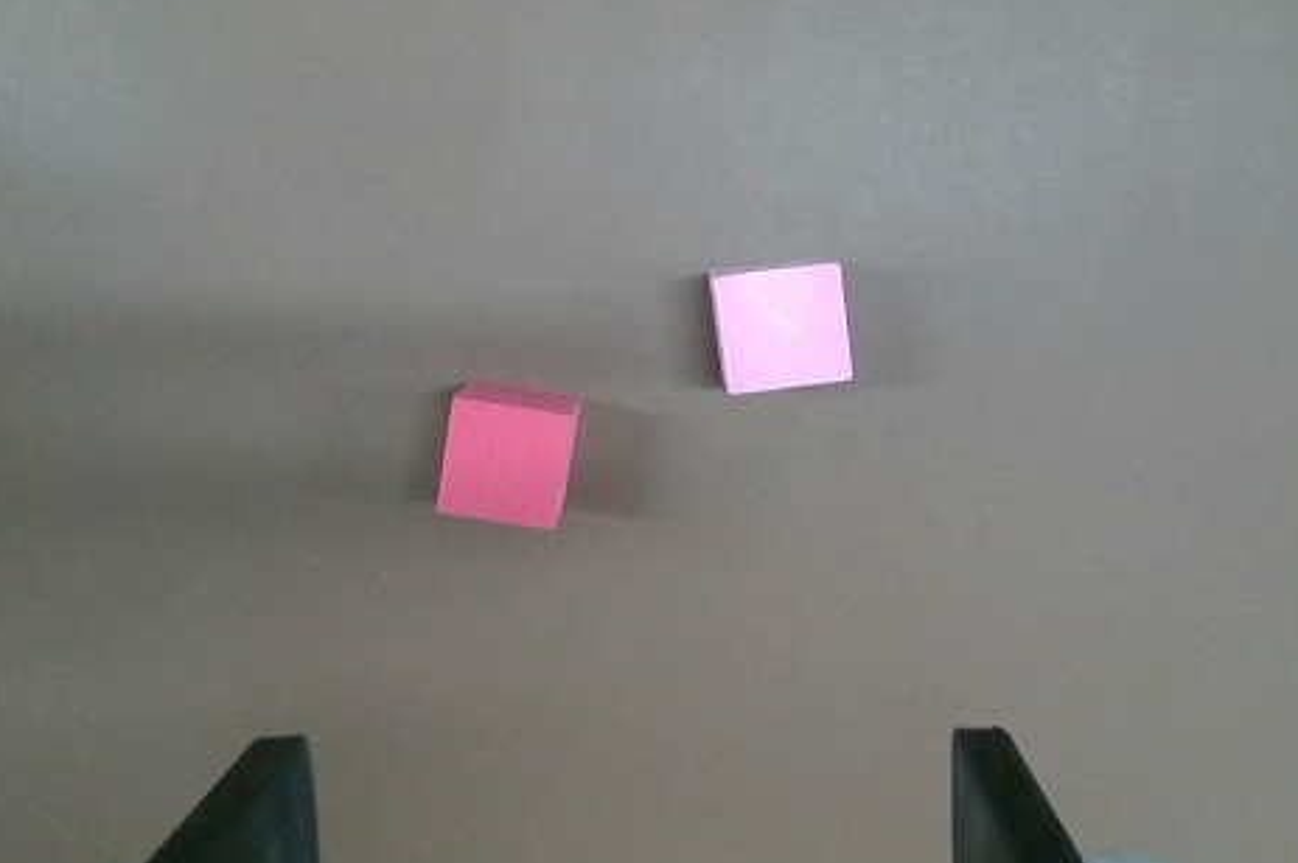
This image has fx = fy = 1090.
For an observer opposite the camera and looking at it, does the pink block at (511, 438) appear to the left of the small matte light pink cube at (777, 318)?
no

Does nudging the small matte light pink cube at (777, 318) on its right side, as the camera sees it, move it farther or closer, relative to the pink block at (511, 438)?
closer

